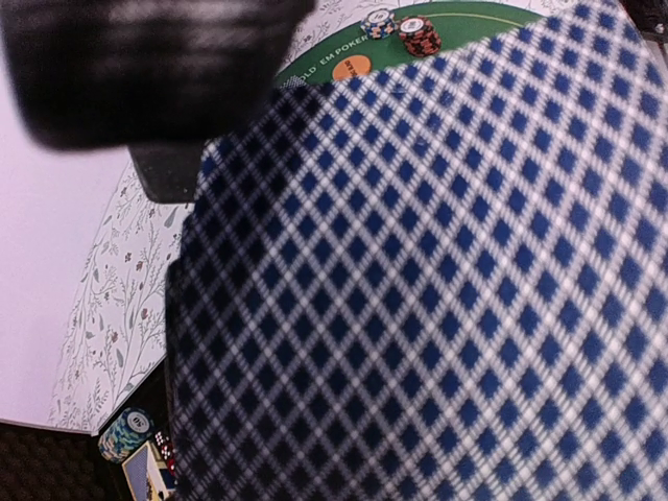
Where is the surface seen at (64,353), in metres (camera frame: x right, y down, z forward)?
(-0.456, 0.184, 0.471)

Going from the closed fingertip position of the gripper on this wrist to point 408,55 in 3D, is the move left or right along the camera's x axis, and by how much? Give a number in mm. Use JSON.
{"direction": "right", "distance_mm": 88}

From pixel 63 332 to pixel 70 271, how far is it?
0.355 ft

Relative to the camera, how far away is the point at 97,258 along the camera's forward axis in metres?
0.51

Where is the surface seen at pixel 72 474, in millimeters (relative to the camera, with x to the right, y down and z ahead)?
(-287, 253, 264)

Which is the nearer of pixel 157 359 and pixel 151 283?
pixel 157 359

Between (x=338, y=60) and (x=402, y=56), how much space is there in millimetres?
86

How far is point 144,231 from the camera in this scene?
18.15 inches

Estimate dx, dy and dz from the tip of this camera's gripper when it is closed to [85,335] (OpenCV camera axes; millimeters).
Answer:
(-386, 89, 360)

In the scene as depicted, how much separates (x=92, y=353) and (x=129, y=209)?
0.23 meters

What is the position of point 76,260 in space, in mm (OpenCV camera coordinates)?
(-440, 25, 507)

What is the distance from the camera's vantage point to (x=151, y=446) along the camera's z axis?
30.1 centimetres

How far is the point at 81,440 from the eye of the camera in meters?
0.31

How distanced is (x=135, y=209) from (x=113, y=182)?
122mm

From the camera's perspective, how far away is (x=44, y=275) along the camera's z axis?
45.3cm

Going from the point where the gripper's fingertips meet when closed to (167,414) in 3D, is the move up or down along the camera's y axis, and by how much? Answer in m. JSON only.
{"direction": "down", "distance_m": 0.123}

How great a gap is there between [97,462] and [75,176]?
0.44 metres

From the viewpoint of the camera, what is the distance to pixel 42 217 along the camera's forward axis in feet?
1.45

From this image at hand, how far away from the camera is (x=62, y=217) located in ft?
1.56

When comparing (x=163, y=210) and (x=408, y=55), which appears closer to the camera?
(x=408, y=55)

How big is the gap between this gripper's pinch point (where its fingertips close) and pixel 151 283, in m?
0.39

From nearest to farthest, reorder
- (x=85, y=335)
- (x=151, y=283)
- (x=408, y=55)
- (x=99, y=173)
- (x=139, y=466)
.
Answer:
(x=139, y=466)
(x=408, y=55)
(x=151, y=283)
(x=85, y=335)
(x=99, y=173)

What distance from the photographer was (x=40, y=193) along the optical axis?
1.424ft

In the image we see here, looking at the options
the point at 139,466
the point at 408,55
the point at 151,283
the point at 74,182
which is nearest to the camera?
the point at 139,466

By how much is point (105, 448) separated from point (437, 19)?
0.64 m

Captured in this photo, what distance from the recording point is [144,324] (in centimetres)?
39.5
